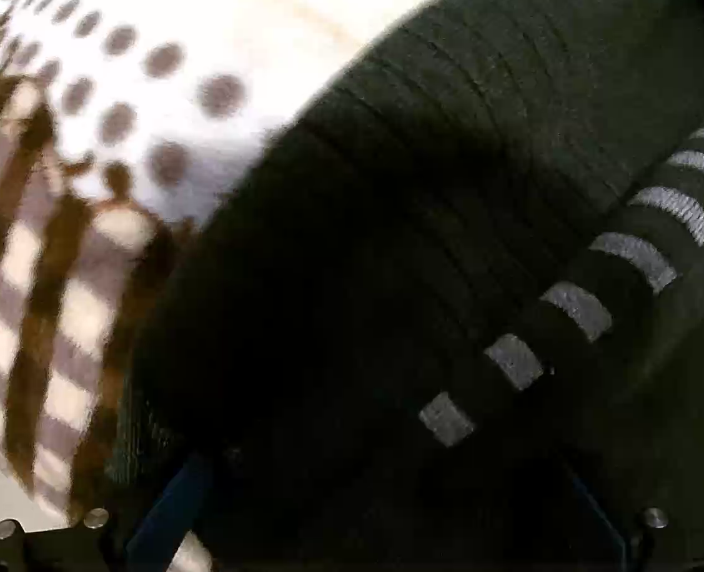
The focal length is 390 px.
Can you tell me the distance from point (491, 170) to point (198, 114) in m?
0.088

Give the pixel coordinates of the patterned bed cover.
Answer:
[80,105]

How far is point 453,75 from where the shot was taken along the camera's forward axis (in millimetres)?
96

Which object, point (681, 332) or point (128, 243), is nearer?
point (681, 332)

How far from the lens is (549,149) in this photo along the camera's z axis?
0.320 feet

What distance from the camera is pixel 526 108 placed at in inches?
3.83

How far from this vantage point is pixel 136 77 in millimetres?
99

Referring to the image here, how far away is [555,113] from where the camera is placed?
0.097 meters

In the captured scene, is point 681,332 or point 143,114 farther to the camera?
point 143,114

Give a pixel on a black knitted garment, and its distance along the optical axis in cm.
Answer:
(436,249), 10.2 cm

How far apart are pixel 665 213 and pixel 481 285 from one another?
0.064 meters

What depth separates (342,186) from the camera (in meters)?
0.101

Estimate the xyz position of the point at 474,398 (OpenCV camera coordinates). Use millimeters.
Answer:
(34, 31, 100)

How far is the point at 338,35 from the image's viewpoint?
0.103 m

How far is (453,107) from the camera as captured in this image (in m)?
0.098

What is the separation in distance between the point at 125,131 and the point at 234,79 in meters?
0.039

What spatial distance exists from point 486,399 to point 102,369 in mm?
122

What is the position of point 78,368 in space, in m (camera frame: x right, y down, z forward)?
(-0.096, 0.026, 0.106)
